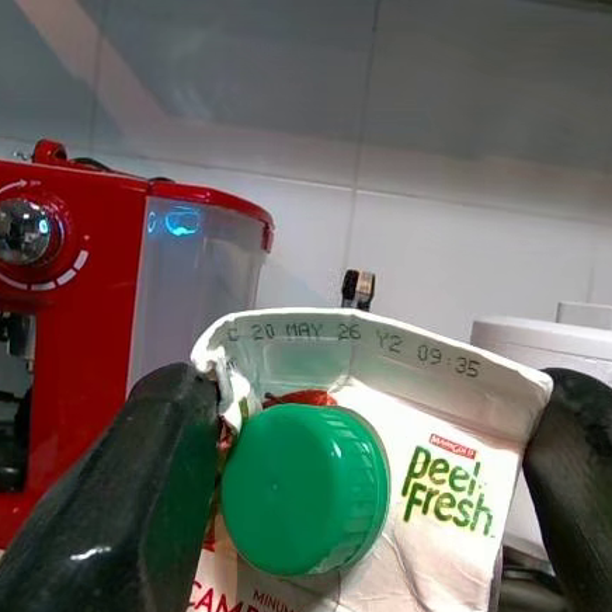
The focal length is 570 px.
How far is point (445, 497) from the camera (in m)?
0.093
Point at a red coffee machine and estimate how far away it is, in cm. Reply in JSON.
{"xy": [100, 268], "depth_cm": 38.9}
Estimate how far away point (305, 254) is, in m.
0.619
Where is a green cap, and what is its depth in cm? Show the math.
Location: (306, 472)
Endpoints: (304, 406), (304, 574)
Size in pixels = 574 − 406 = 168 px
True size ≈ 2.5 cm
Distance = focal length × true size ÷ size in pixels = 570 × 2.5 ÷ 168 = 8.5 cm
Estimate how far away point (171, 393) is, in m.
0.080
